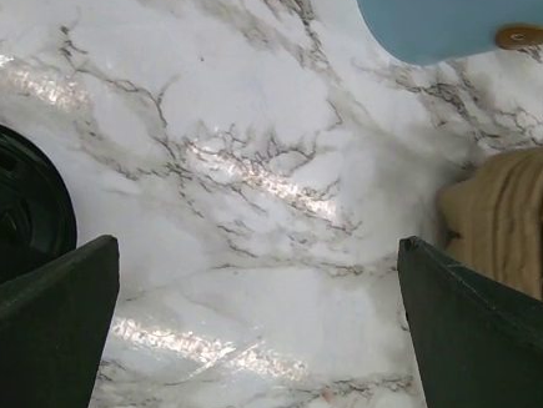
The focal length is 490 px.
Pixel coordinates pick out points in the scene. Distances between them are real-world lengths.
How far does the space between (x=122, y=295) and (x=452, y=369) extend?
18.5cm

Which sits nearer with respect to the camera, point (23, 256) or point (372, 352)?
point (23, 256)

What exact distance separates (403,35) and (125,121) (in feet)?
0.552

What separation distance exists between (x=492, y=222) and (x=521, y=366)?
0.222m

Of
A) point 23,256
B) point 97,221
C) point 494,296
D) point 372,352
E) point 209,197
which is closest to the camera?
point 494,296

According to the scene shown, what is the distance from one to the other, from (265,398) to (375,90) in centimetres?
20.0

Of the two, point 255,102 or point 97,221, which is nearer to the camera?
point 97,221

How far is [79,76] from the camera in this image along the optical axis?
0.231 metres

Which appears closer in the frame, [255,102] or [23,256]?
[23,256]

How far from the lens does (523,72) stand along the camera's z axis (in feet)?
1.193

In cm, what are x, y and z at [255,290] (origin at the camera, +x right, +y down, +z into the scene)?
(-0.9, 4.9, 28.3)

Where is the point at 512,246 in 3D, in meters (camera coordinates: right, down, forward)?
(0.134, 0.024, 0.270)

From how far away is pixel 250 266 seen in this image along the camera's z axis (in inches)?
11.02

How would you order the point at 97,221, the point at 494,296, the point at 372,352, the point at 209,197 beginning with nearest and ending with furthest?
the point at 494,296 < the point at 97,221 < the point at 209,197 < the point at 372,352

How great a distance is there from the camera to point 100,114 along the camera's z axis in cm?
23.7

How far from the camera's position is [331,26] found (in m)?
0.287

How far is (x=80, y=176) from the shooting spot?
0.236 metres

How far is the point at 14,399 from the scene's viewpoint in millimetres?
92

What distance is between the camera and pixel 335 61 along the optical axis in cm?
29.1

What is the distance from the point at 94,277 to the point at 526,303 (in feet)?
0.335

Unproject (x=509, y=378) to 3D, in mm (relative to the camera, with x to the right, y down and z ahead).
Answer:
(39, 28, 79)

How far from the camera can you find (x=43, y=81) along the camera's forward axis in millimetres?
224

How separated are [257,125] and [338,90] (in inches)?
2.30
